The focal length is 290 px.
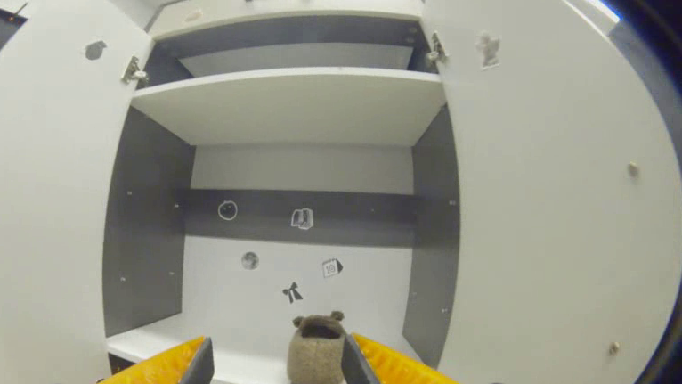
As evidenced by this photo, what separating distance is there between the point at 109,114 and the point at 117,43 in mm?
147

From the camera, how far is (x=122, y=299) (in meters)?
0.31

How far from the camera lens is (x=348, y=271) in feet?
1.75

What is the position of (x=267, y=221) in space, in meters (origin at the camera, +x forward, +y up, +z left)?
(0.555, -0.066, 0.146)

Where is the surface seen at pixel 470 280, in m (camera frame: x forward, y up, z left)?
(0.275, -0.100, -0.147)

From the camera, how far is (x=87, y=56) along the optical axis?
0.23 m

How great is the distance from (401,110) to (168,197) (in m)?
0.46

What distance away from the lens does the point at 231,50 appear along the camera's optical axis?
0.47 meters

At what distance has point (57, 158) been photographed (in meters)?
0.21

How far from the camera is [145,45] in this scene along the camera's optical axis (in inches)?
14.17

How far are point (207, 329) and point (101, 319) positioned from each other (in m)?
0.26

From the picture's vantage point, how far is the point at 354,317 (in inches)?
20.15

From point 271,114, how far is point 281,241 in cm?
27.7

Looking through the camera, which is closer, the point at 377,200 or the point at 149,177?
the point at 149,177

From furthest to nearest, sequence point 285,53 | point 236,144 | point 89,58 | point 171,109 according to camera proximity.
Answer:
point 236,144 > point 285,53 > point 171,109 > point 89,58

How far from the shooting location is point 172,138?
19.32 inches

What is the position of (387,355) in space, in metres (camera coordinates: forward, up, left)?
(0.113, -0.085, -0.027)

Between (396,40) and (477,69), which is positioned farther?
(396,40)

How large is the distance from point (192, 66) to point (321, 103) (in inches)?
12.89

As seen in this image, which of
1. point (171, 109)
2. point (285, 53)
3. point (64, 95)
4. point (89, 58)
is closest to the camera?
point (64, 95)

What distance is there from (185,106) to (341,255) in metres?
0.42

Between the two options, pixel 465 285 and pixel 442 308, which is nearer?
pixel 465 285

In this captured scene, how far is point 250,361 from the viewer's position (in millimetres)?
330
